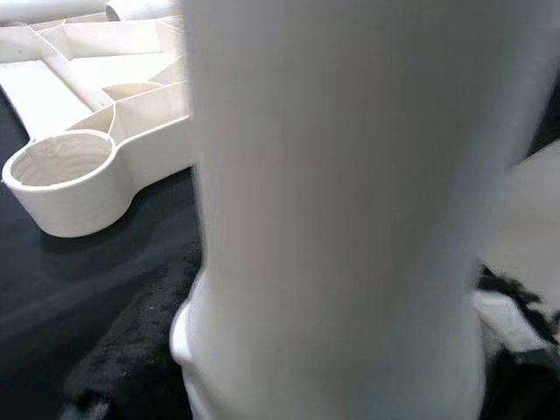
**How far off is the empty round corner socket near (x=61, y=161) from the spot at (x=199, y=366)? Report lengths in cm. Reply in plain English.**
Looks like 19.8 centimeters.

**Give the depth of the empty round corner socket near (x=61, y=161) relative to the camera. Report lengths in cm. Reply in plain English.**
Estimated at 20.9 centimeters.

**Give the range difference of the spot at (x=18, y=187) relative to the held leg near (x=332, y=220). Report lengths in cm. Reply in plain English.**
The spot at (x=18, y=187) is 12.7 centimeters farther back.

